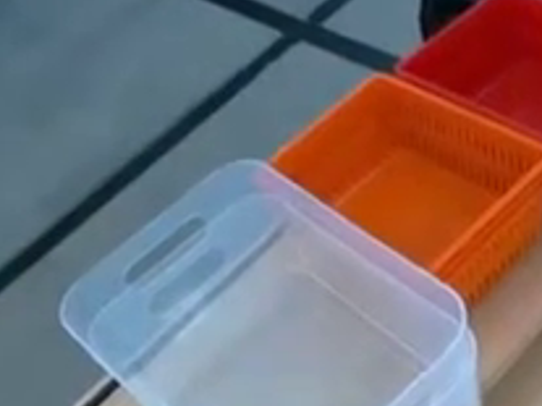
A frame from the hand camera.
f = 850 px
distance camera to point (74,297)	49.4 cm.
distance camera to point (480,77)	58.9 cm.
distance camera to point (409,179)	56.0 cm.
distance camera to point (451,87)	59.0 cm.
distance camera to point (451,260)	45.2 cm.
